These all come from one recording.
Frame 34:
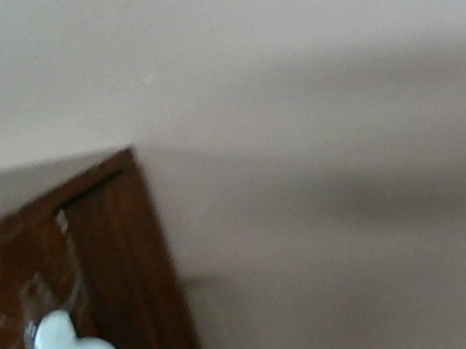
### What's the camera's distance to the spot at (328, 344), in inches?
~20.6 inches

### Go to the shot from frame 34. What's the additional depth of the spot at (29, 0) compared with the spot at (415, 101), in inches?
~2.7 inches

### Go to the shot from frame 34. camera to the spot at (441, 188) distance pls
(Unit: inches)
~17.6 inches

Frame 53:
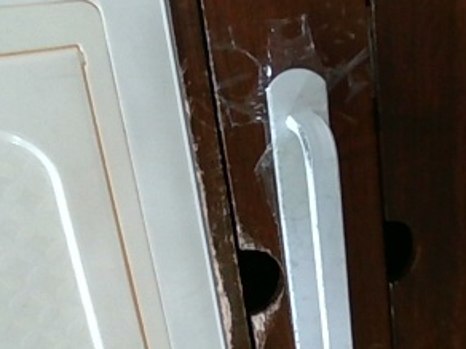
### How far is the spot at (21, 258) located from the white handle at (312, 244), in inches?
~5.5 inches

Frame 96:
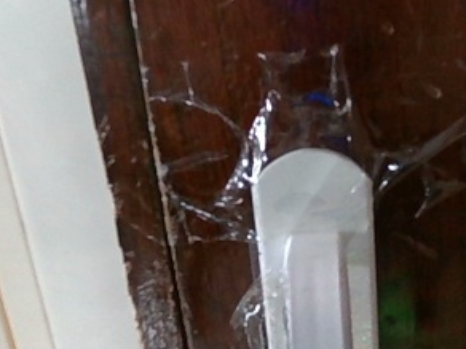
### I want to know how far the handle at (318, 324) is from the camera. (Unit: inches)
~5.3 inches

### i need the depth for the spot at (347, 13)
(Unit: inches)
~5.6 inches

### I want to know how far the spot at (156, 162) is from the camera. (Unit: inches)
~6.4 inches

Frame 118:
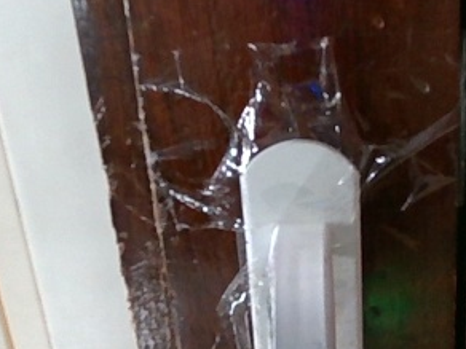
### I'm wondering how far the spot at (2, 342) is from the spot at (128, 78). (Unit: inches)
~3.9 inches

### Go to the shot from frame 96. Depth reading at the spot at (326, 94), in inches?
~5.9 inches

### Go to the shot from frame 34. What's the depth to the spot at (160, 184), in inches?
~20.4 inches

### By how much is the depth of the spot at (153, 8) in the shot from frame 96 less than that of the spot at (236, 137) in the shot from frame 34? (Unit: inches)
13.1 inches

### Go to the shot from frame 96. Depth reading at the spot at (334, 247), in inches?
~5.7 inches

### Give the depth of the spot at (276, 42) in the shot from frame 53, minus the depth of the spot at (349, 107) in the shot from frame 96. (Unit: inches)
5.7 inches

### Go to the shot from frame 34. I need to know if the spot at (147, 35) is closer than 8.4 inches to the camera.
No

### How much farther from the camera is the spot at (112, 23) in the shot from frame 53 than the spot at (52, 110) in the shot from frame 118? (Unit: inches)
4.4 inches

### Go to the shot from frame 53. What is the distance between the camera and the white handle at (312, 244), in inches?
~12.5 inches

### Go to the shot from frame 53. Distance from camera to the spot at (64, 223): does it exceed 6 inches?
Yes

